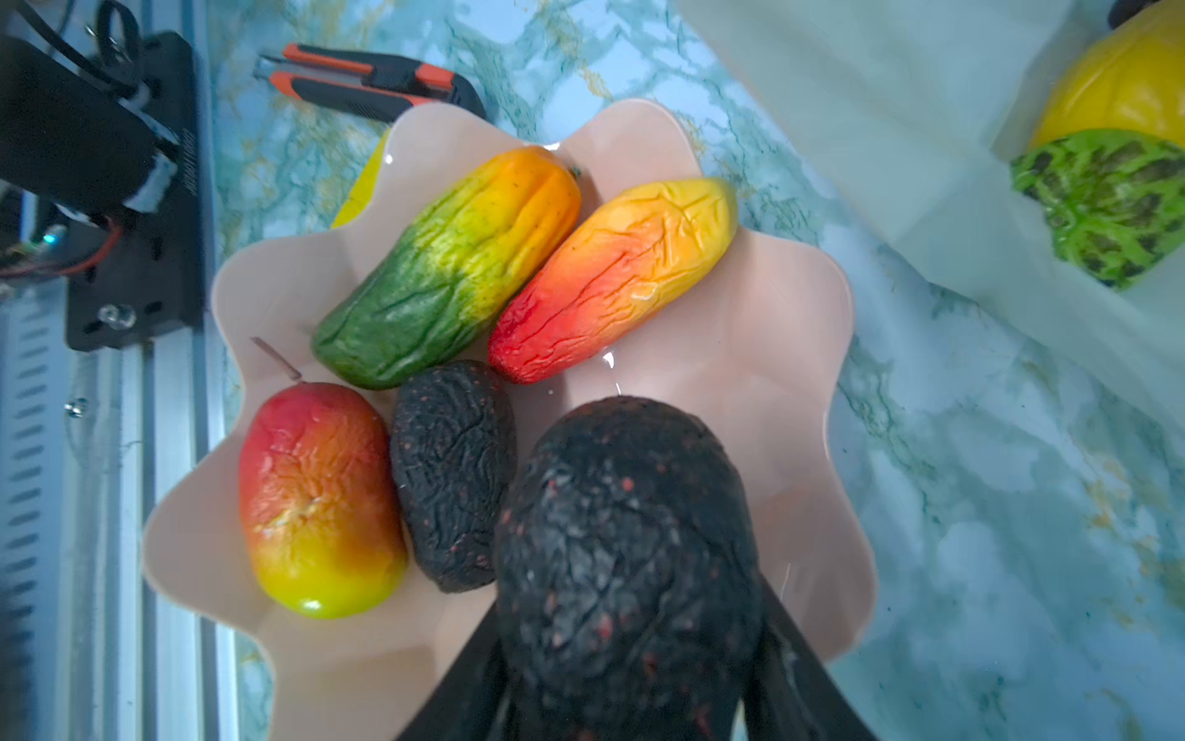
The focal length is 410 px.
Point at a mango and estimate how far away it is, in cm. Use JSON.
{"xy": [656, 238], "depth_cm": 14.1}
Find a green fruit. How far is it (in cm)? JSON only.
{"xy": [1105, 178], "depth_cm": 13.6}
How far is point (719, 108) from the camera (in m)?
0.242
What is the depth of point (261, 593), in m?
0.150
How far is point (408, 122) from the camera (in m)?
0.173
